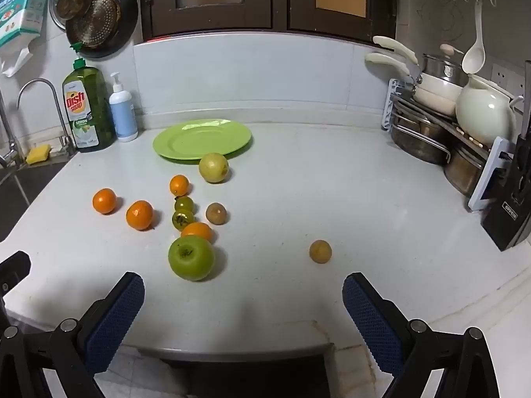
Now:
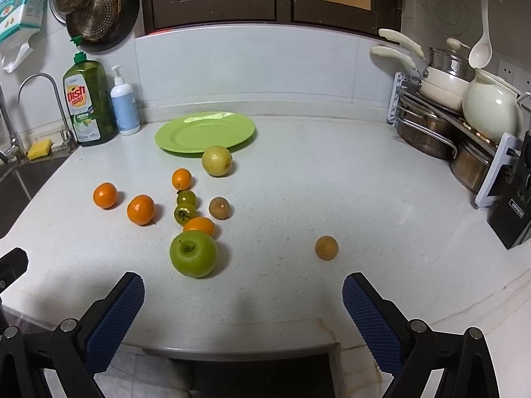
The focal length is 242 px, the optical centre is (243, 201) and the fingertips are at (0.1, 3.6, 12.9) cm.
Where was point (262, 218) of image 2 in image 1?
[257, 223]
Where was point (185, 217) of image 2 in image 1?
[183, 222]
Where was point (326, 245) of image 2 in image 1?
[319, 249]
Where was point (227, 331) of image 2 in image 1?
[224, 333]
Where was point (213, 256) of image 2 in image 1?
[210, 260]
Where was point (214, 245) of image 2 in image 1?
[211, 250]
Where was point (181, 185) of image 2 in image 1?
[178, 191]
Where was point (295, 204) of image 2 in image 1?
[290, 210]
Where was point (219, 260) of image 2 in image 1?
[216, 264]
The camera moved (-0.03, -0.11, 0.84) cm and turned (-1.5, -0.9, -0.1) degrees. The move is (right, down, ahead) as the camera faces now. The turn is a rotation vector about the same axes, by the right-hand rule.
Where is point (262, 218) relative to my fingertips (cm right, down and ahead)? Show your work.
Same point in image 1: (257, 223)
Lens distortion: small
With the camera's turn undone = (257, 223) rotated by (1.5, 0.9, 0.1) degrees = (261, 217)
Parallax in x = 261 - 262 = -1 px, too small to triangulate
Estimated depth ≈ 32.0 cm
Right of the camera = (x - centre x) × depth / focal length = (262 - 243) × 32.0 / 242 = 2.5 cm
Down from the camera = (y - centre y) × depth / focal length = (218 - 201) × 32.0 / 242 = 2.2 cm
From the fingertips = (right, down, depth) - fingertips = (2.5, 2.2, 32.0) - (0.1, 3.6, 12.9) = (2.4, -1.4, 19.1) cm
Is that point where the fingertips would close? no
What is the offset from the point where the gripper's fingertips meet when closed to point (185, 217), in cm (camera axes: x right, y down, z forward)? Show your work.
Same point in image 1: (183, 222)
Lens distortion: small
With the camera's turn undone = (183, 222) rotated by (1.5, 0.9, 0.1) degrees = (187, 215)
Parallax in x = 187 - 185 = 2 px, too small to triangulate
Estimated depth ≈ 29.6 cm
Right of the camera = (x - centre x) × depth / focal length = (185 - 243) × 29.6 / 242 = -7.1 cm
Down from the camera = (y - centre y) × depth / focal length = (217 - 201) × 29.6 / 242 = 2.0 cm
From the fingertips = (right, down, depth) - fingertips = (-7.1, 2.0, 29.6) - (0.1, 3.6, 12.9) = (-7.2, -1.6, 16.7) cm
Is that point where the fingertips would close? no
